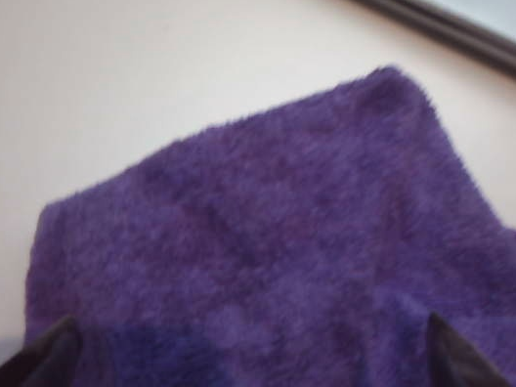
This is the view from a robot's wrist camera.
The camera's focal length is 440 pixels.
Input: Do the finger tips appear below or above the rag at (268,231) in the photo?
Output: below
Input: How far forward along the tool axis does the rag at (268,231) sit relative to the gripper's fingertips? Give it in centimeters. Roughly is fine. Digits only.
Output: 4
